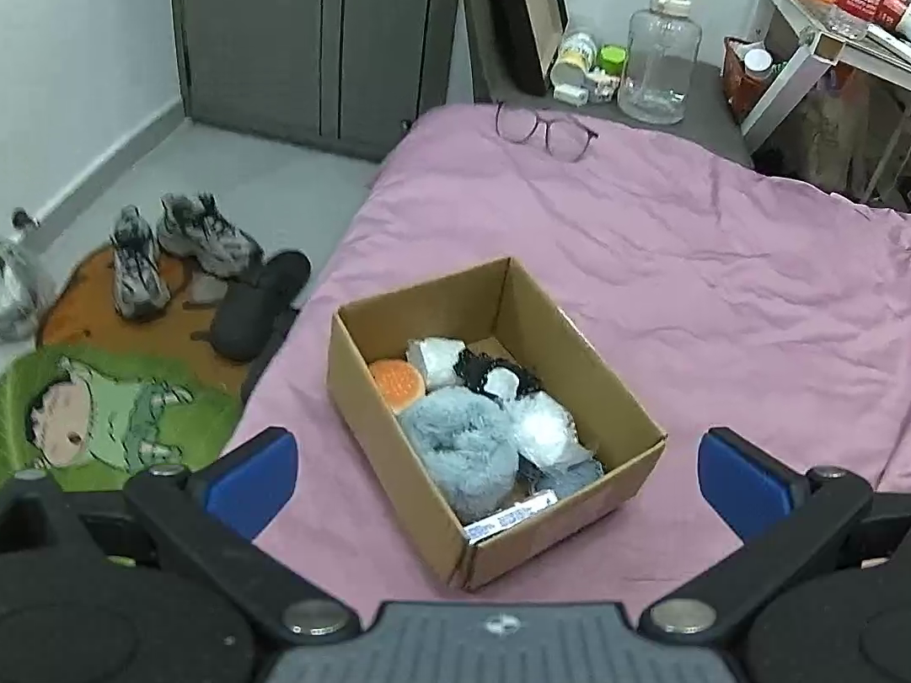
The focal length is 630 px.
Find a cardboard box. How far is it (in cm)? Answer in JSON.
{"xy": [575, 504], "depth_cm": 36.5}
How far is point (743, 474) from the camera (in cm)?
11.2
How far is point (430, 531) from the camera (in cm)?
36.6
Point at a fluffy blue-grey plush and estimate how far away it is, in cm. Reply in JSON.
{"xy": [459, 438], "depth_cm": 41.1}
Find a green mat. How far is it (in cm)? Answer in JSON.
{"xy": [101, 413], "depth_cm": 91.0}
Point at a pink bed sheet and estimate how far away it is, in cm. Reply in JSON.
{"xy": [759, 295], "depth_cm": 65.5}
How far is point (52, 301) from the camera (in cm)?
105.3
